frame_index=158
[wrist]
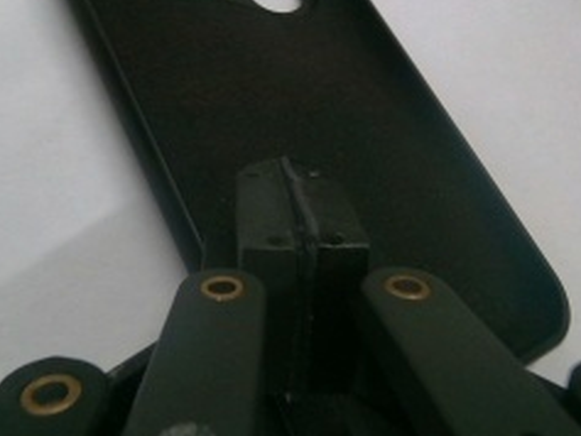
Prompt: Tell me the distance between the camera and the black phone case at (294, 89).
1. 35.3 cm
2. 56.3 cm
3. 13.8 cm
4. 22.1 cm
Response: 3.

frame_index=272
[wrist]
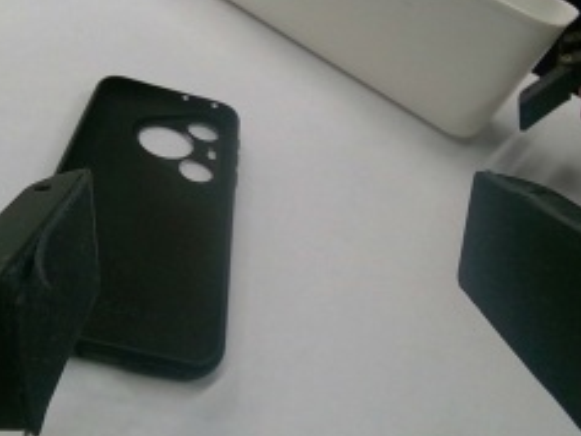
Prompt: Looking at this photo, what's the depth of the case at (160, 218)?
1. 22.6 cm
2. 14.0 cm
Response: 1.

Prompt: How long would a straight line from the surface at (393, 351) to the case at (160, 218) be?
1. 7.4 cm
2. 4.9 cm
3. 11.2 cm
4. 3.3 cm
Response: 3.

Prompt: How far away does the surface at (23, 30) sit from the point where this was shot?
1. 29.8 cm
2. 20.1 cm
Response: 1.

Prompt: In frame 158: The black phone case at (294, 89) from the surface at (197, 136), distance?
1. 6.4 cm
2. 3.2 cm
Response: 2.

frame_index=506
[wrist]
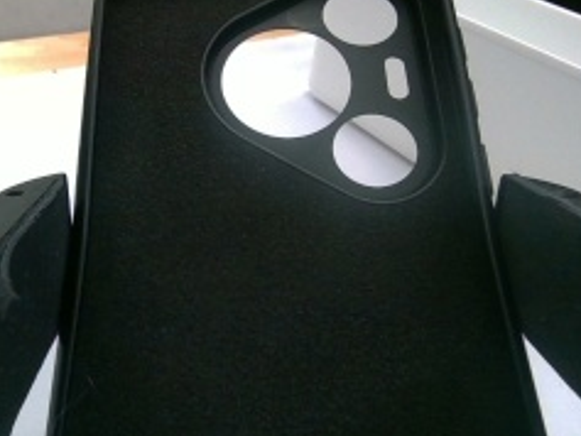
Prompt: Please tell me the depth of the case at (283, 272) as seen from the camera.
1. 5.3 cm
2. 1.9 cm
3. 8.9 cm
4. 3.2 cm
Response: 3.

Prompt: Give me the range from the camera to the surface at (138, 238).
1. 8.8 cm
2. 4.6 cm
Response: 1.

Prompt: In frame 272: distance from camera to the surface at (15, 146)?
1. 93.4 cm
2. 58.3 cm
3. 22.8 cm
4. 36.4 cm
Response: 3.

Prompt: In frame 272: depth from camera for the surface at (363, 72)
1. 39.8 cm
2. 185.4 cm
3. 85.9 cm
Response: 1.

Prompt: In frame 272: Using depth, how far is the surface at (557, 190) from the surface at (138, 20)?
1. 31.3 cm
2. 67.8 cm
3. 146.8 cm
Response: 1.

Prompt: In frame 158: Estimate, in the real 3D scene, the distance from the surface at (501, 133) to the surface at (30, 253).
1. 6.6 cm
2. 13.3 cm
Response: 2.

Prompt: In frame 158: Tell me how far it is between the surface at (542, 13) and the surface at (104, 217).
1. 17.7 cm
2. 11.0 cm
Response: 1.

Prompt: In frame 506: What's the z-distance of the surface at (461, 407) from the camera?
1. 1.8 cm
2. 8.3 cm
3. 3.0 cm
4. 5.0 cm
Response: 2.

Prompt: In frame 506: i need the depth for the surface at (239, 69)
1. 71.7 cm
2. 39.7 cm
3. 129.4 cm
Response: 2.

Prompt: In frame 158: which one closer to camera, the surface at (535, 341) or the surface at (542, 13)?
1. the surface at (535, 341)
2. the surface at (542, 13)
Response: 1.

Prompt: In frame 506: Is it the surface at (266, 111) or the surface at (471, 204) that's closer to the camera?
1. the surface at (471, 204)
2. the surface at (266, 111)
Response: 1.

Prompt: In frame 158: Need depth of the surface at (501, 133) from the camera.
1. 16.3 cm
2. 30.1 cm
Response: 1.

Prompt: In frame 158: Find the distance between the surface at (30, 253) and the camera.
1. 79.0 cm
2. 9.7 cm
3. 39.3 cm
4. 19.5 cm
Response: 2.

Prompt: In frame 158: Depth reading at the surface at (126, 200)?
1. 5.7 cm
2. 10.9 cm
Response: 2.

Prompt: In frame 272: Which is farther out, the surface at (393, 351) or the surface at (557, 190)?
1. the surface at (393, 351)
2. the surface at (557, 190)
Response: 2.

